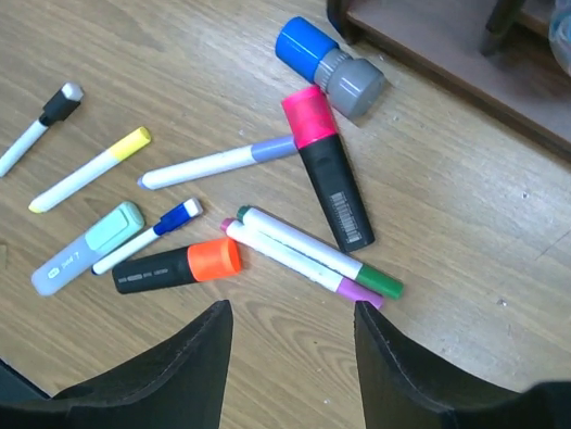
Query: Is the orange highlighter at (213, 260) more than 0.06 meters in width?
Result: No.
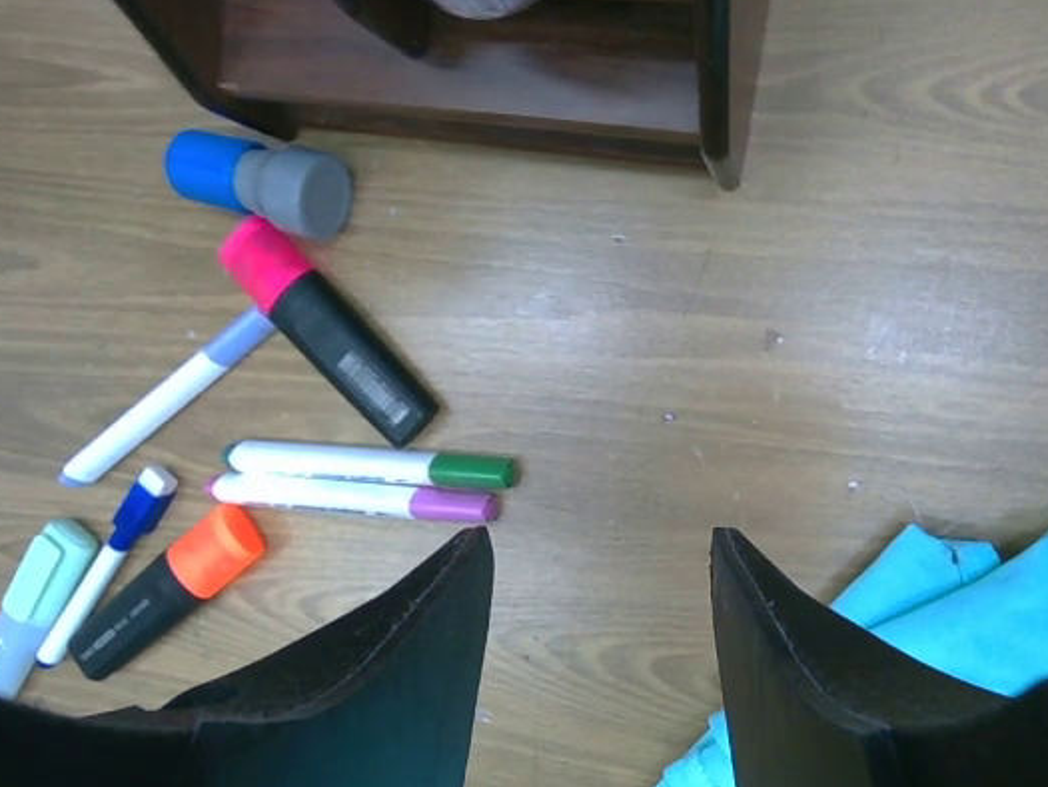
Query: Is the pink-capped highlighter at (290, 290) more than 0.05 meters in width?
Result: No.
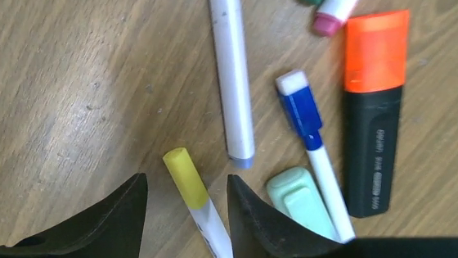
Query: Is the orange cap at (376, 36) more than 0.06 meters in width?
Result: No.
